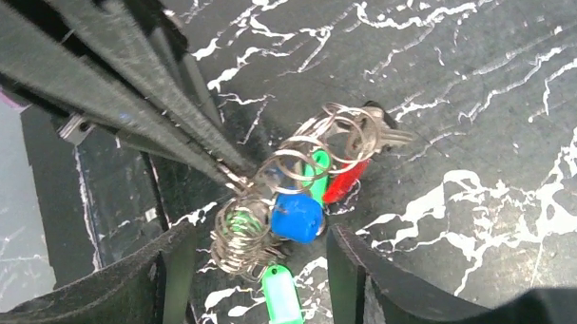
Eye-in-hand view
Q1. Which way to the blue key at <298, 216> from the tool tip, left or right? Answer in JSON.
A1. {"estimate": "right"}

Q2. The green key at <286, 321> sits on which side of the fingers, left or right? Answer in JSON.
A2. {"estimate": "right"}

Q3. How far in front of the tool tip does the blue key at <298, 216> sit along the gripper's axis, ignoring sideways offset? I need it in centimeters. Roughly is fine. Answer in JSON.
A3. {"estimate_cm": 2}

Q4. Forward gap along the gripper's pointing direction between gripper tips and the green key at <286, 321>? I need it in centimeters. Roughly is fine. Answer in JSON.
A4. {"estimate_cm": 2}

